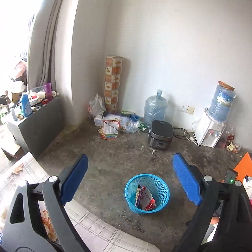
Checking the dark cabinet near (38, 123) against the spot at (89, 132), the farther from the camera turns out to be the spot at (89, 132).
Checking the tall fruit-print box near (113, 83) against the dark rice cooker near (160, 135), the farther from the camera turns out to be the tall fruit-print box.
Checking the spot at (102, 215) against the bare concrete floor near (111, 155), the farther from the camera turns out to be the bare concrete floor near (111, 155).
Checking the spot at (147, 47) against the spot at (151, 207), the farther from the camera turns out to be the spot at (147, 47).
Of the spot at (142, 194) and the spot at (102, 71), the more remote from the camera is the spot at (102, 71).
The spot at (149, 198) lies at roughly 61.5 centimeters from the camera.
